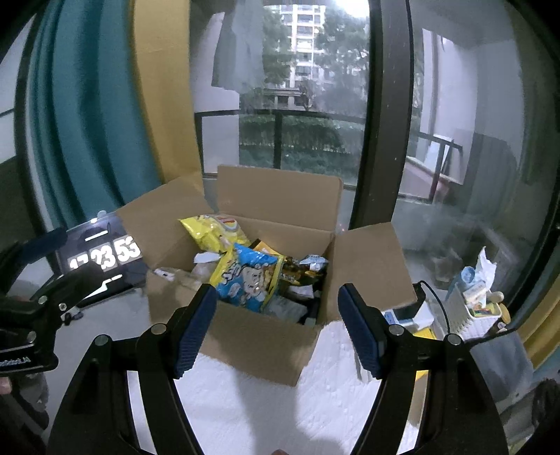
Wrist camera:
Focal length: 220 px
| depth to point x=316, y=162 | 42 cm. |
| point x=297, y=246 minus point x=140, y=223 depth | 15 cm. |
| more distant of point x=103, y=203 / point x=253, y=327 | Point x=103, y=203. |
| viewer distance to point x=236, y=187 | 44 cm. |
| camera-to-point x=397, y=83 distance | 25 cm. |
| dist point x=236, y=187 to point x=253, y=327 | 29 cm. |
